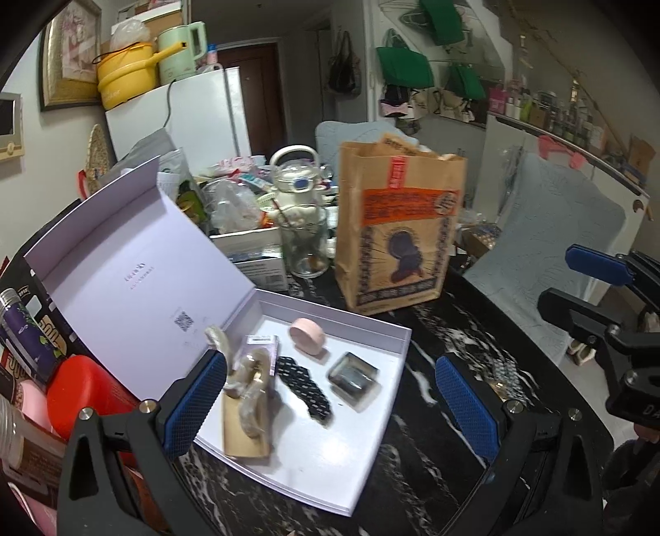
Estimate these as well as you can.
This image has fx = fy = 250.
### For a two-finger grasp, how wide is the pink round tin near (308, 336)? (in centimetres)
4.6 cm.

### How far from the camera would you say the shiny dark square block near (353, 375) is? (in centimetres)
27.1 cm.

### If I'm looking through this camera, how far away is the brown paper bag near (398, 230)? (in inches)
11.6 in.

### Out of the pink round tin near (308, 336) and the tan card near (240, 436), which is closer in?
The tan card.

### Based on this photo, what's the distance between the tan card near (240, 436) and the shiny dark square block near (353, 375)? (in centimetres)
14.2 cm.

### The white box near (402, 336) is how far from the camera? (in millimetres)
297 mm.

